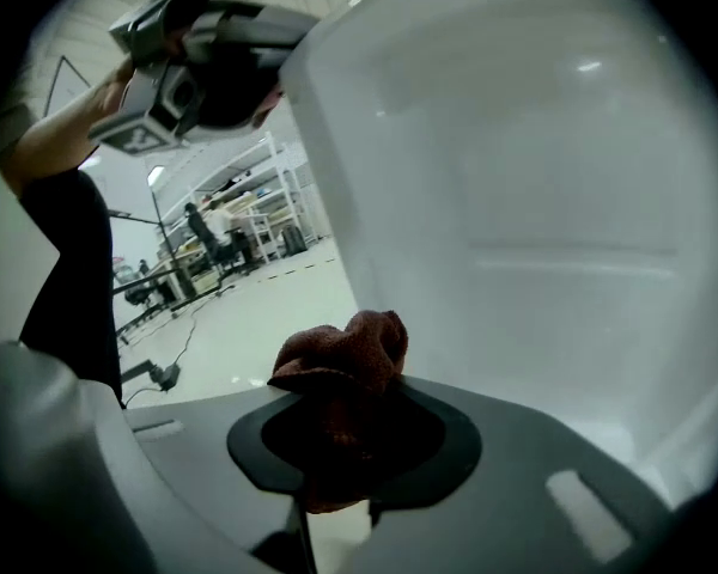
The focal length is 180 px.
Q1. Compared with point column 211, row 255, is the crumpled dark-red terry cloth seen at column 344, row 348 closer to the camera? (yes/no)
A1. yes

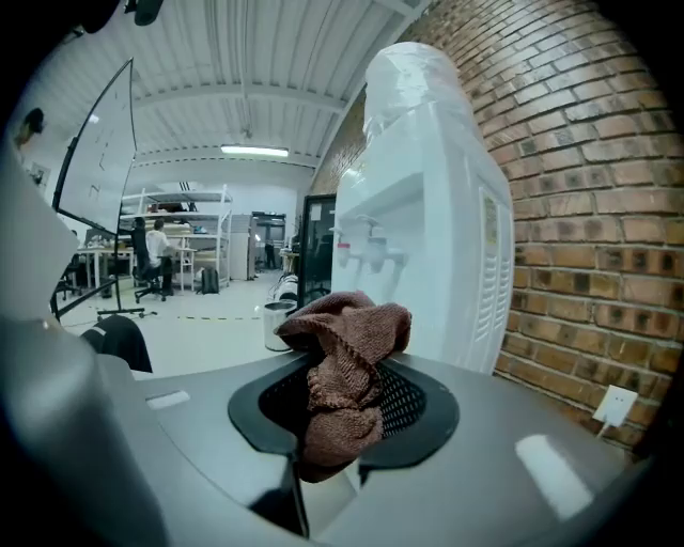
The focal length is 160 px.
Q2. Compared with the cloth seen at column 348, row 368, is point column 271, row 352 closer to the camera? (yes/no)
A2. no

